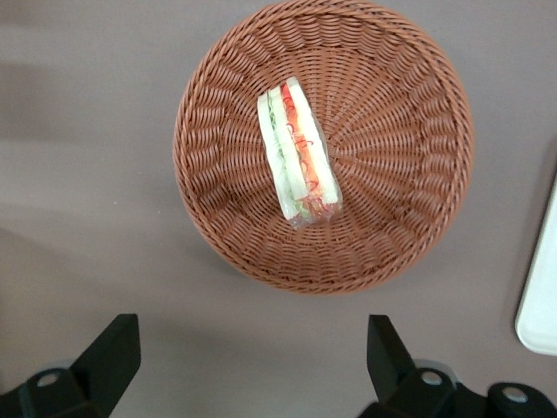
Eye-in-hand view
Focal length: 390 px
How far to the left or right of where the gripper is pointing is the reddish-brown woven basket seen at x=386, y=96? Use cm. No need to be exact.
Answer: 12 centimetres right
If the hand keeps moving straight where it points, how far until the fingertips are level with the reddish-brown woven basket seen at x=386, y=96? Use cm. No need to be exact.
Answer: roughly 26 centimetres
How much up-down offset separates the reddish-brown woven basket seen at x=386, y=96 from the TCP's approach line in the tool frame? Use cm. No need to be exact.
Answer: 11 centimetres up
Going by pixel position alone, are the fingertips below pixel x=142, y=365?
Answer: no
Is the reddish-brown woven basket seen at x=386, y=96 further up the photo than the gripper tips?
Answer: yes
